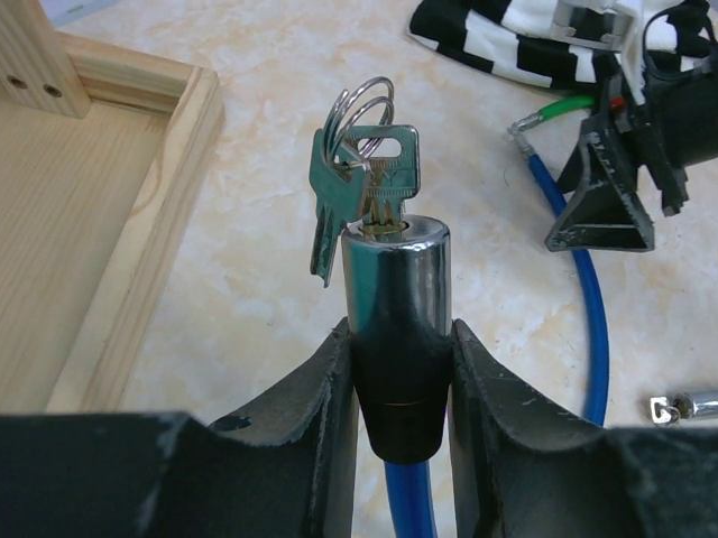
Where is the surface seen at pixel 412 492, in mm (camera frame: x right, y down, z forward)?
(14, 58, 124)

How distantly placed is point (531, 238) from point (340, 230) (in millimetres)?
306

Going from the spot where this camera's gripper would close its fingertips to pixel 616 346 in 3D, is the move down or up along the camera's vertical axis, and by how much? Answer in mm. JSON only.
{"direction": "down", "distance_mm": 41}

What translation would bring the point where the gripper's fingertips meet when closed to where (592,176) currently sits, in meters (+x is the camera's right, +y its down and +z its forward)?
(0.133, -0.078, 0.143)

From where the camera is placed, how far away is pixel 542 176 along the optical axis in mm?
402

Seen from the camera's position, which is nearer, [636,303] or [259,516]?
[259,516]

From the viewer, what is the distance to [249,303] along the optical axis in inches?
13.25

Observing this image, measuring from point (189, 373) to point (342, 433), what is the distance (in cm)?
24.8

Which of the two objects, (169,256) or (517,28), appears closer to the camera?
(169,256)

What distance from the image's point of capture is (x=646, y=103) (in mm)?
270

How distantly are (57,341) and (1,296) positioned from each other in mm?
47

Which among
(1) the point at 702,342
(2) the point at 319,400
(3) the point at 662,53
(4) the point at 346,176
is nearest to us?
(2) the point at 319,400

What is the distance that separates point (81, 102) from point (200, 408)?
0.782 feet

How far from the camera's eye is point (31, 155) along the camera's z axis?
35.8cm

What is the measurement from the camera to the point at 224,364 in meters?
0.318

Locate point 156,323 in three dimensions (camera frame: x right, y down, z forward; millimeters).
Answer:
(-129, 35, 324)

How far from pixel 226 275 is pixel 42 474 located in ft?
1.043

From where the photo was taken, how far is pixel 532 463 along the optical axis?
4.3 centimetres

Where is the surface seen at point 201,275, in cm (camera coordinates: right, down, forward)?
(-10.6, 0.4, 34.1)

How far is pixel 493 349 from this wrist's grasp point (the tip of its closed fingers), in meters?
0.214

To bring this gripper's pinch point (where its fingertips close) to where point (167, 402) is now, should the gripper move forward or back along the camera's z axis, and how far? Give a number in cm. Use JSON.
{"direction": "forward", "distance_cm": 15.7}

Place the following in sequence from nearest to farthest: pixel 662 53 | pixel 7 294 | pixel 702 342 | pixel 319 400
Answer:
pixel 319 400
pixel 7 294
pixel 702 342
pixel 662 53

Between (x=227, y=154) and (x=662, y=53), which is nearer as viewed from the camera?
(x=227, y=154)

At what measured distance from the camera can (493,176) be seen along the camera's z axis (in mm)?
405

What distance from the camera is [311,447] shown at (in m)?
0.064

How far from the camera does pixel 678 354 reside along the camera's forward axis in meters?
0.356

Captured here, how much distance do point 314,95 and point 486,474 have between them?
0.398 m
